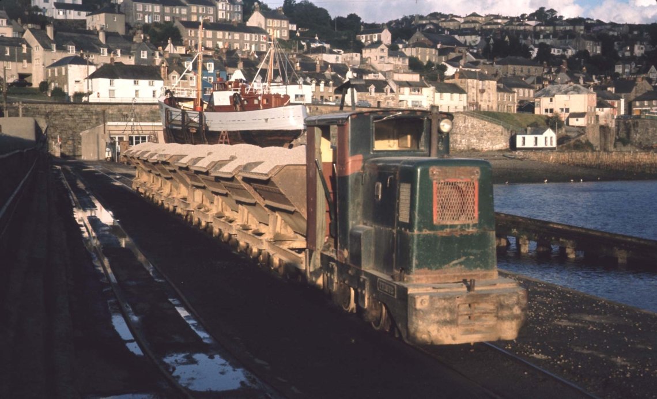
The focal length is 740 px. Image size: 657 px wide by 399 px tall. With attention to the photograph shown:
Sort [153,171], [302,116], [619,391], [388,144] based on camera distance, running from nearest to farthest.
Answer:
1. [619,391]
2. [388,144]
3. [153,171]
4. [302,116]

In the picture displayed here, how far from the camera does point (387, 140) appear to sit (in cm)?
1169

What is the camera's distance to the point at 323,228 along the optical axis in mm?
12945

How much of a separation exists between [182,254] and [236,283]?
4.04m

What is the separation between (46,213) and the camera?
23.6m

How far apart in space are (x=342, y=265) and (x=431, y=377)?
9.93 ft

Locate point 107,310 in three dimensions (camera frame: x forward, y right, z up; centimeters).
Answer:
(1280, -380, -190)

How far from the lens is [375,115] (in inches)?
444

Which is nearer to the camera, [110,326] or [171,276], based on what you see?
[110,326]

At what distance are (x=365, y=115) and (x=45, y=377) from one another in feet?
18.9

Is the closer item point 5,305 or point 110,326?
point 5,305

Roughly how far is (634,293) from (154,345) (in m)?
15.8

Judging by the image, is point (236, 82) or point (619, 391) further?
point (236, 82)

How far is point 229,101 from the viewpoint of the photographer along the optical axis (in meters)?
69.3

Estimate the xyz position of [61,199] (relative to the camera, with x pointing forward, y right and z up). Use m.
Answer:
(33.16, -11.90, 0.00)

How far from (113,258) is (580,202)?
47.7 m

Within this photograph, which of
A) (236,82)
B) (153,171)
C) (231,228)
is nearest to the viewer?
(231,228)

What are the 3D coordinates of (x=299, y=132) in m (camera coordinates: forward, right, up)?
(61.53, -2.36, 5.52)

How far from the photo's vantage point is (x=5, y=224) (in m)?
12.6

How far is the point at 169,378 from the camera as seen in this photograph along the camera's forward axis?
30.1 ft

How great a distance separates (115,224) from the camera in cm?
2483

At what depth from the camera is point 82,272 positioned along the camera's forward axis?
53.0ft

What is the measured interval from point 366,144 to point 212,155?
1095 cm
